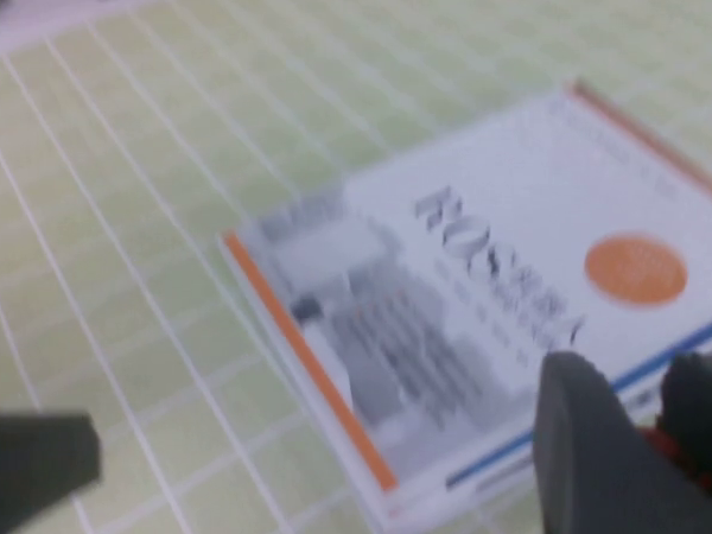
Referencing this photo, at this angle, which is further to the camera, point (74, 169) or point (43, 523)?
point (74, 169)

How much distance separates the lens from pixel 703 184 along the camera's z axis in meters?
0.435

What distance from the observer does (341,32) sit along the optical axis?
0.594 metres

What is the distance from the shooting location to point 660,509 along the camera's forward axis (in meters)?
0.070

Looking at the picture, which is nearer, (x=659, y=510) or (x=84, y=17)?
(x=659, y=510)

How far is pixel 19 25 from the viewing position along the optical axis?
25.57 inches

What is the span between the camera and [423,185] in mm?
443

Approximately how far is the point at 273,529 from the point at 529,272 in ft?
0.611

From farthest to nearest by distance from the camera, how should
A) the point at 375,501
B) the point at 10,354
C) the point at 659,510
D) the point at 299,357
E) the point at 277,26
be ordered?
1. the point at 277,26
2. the point at 10,354
3. the point at 299,357
4. the point at 375,501
5. the point at 659,510

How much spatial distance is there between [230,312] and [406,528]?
0.543ft

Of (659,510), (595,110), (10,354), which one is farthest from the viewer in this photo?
(595,110)

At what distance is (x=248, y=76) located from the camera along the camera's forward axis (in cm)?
56.5

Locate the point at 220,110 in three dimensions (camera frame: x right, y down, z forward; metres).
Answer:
(-0.102, -0.117, 0.539)

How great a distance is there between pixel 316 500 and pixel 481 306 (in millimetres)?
128

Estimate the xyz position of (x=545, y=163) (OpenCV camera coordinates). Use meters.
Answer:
(0.119, -0.065, 0.453)

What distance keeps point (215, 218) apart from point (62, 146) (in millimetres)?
147

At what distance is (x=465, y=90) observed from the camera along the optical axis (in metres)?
0.524

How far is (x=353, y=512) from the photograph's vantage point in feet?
1.115

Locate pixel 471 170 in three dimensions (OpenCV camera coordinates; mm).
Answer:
(73, -61, 452)

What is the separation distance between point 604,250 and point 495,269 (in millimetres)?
62

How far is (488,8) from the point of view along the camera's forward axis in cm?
60.0

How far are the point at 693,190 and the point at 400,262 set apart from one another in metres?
0.183

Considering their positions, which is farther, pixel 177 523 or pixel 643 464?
pixel 177 523
